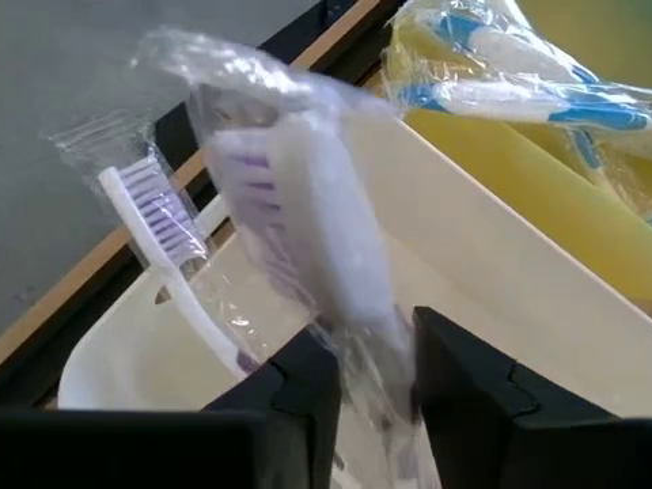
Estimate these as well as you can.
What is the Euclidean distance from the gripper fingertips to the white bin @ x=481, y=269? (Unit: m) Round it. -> 0.09
